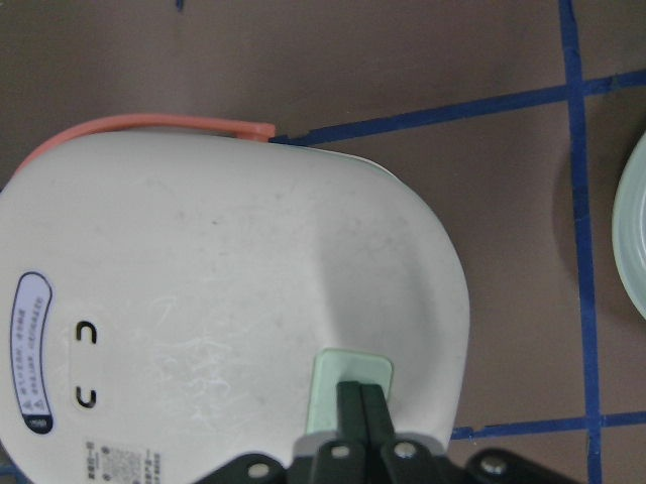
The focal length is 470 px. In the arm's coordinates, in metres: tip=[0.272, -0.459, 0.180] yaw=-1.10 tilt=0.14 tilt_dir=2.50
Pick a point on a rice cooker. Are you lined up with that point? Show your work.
Rice cooker: at (202, 301)
Spot straight below the gripper: (373, 283)
Error right in the picture ~ -0.052 m
Error up in the picture ~ 0.040 m (measured in the arm's xy plane; from this camera angle, the point appears below the landing spot)
Picture right, in the arm's axes = (cos(yaw), sin(yaw)) = (cos(-1.10), sin(-1.10)) = (0.454, -0.891)
Picture up, in the arm's axes = (-sin(yaw), cos(yaw)) = (0.891, 0.454)
Move = error right * picture right + error up * picture up = -0.052 * (0.454, -0.891) + 0.040 * (0.891, 0.454) = (0.012, 0.064) m
New position = tip + move = (0.272, -0.459) + (0.012, 0.064) = (0.284, -0.395) m
Length of the move = sqrt(0.012**2 + 0.064**2) = 0.065 m
Lined up (within 0.02 m)? 0.065 >= 0.02, so no
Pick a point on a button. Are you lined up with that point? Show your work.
Button: at (347, 364)
Spot straight below the gripper: (373, 283)
Error right in the picture ~ -0.004 m
Error up in the picture ~ 0.019 m (measured in the arm's xy plane; from this camera angle, the point appears below the landing spot)
Picture right, in the arm's axes = (cos(yaw), sin(yaw)) = (cos(-1.10), sin(-1.10)) = (0.454, -0.891)
Picture up, in the arm's axes = (-sin(yaw), cos(yaw)) = (0.891, 0.454)
Move = error right * picture right + error up * picture up = -0.004 * (0.454, -0.891) + 0.019 * (0.891, 0.454) = (0.015, 0.012) m
New position = tip + move = (0.272, -0.459) + (0.015, 0.012) = (0.287, -0.447) m
Length of the move = sqrt(0.015**2 + 0.012**2) = 0.019 m
Lined up (within 0.02 m)? 0.019 < 0.02, so yes
